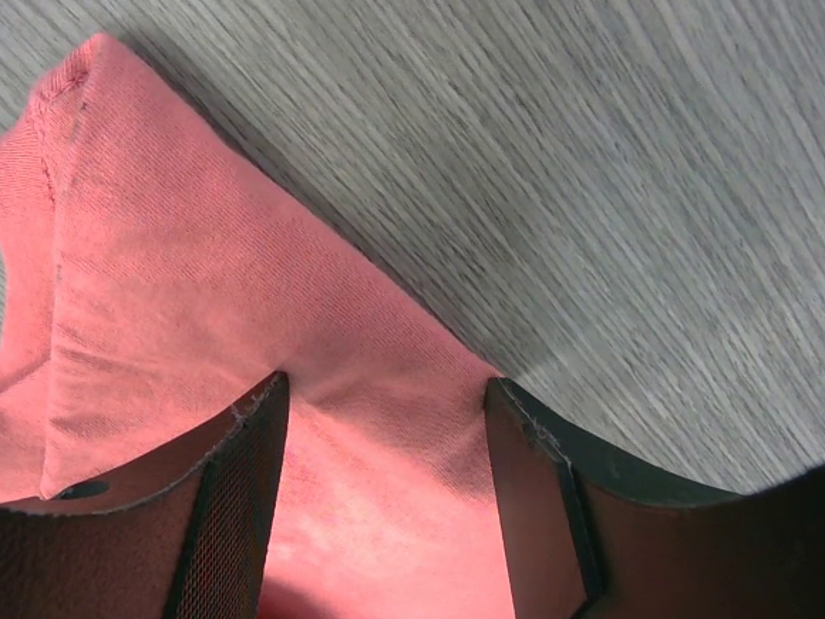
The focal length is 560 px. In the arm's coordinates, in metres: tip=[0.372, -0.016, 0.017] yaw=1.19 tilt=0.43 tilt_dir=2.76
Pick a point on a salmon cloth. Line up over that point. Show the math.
Salmon cloth: pixel (161, 319)
Going straight down, the gripper lands at: (391, 387)
Error right in the image ≈ -0.058 m
Error up in the image ≈ 0.020 m
Image right, in the arm's axes = (cos(yaw), sin(yaw)) = (cos(1.19), sin(1.19)) = (0.372, 0.928)
Image up, in the arm's axes = (-sin(yaw), cos(yaw)) = (-0.928, 0.372)
Move = error right × image right + error up × image up = -0.058 × (0.372, 0.928) + 0.020 × (-0.928, 0.372) = (-0.040, -0.046) m
New position = tip + move = (0.372, -0.016) + (-0.040, -0.046) = (0.332, -0.062) m
Length of the move = √((-0.040)² + (-0.046)²) = 0.061 m
Lined up before moving (within 0.02 m)? 0.061 ≥ 0.02, so no
